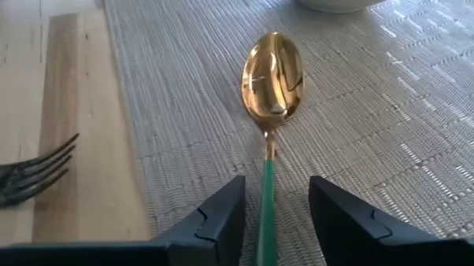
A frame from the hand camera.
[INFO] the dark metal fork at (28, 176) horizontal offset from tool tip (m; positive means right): -0.115
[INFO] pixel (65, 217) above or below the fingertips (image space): below
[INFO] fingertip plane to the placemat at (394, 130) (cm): 3.7
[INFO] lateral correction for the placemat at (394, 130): right
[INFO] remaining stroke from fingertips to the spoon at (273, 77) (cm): 3.6
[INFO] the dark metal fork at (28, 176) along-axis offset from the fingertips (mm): 6
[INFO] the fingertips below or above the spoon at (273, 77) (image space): below
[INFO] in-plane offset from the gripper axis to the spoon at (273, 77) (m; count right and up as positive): -0.002, 0.041
